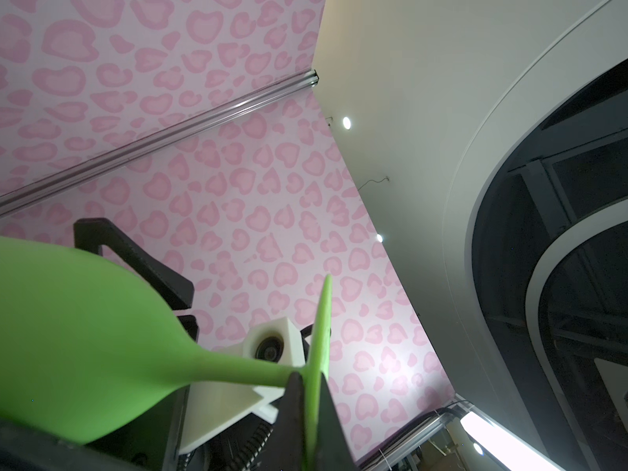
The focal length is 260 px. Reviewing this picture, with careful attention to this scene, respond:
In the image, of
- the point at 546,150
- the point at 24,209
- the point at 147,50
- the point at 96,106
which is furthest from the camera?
the point at 546,150

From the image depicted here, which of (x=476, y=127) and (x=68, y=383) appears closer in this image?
(x=68, y=383)

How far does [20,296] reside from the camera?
80 millimetres

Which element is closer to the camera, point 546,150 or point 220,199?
point 220,199

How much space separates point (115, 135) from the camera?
61.7 centimetres

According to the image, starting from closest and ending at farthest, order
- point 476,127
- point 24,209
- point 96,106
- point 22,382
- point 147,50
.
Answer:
point 22,382, point 147,50, point 96,106, point 24,209, point 476,127

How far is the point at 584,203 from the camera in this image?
5.879 feet

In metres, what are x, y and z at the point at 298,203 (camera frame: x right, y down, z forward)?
(-0.050, -0.089, 0.791)

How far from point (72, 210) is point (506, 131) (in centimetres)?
194.1

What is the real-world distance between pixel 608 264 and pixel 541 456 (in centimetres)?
174.6

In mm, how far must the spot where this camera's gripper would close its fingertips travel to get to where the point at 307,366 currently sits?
12

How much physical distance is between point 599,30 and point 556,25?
0.151 meters

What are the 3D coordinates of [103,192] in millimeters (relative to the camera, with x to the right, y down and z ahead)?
(-559, -107, 676)

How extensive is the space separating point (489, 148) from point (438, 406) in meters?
1.431

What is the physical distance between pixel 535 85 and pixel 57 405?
181.0 centimetres

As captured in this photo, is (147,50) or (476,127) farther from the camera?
(476,127)

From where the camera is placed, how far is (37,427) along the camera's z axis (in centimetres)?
8.6

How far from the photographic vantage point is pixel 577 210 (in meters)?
1.830

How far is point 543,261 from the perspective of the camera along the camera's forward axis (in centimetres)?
160.9

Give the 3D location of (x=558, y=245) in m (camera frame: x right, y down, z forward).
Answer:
(1.332, 0.049, 1.491)

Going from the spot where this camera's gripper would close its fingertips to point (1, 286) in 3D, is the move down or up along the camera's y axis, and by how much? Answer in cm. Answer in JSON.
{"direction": "up", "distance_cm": 3.6}

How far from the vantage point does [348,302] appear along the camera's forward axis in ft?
2.644

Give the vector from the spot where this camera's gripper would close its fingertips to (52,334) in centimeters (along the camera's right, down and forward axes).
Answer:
(-8.0, -2.1, -1.2)

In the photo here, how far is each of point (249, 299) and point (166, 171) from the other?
40.5 centimetres

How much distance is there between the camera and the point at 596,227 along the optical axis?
1.308m

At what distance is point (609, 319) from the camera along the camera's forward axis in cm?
174.3

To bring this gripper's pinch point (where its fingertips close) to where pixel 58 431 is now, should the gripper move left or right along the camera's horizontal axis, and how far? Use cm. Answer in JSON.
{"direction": "left", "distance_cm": 8.5}
